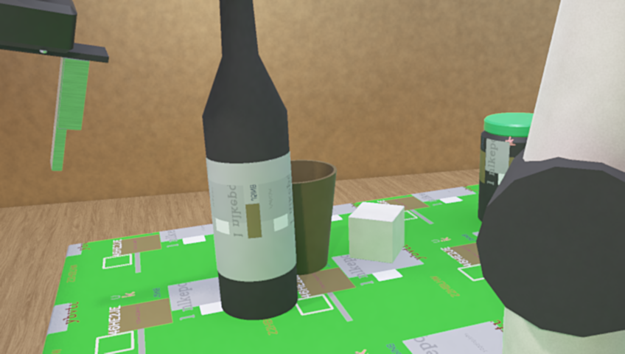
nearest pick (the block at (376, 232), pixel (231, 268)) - pixel (231, 268)
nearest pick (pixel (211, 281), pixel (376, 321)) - pixel (376, 321)
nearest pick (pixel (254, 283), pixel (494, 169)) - pixel (254, 283)
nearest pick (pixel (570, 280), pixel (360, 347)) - pixel (570, 280)
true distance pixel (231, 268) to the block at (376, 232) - 18.1 cm
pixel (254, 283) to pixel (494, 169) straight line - 33.3 cm
